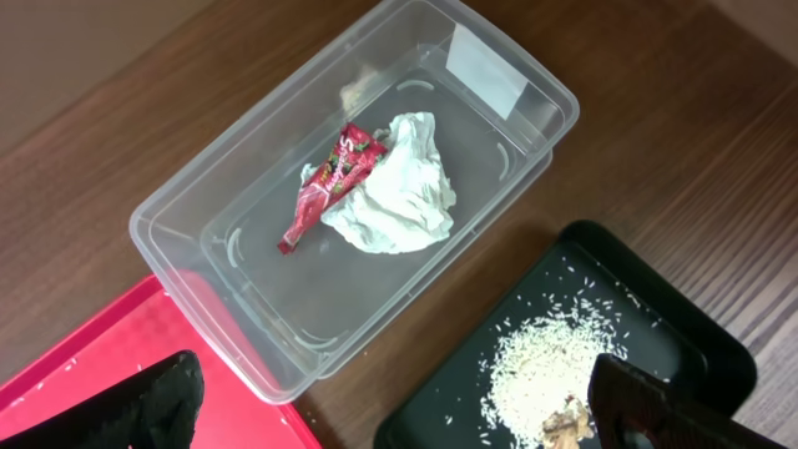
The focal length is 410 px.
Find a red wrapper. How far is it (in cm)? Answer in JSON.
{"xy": [332, 181], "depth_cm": 38.0}
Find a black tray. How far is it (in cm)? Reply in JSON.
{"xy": [698, 337], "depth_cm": 35.3}
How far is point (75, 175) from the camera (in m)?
0.429
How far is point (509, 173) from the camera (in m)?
0.407
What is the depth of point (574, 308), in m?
0.370
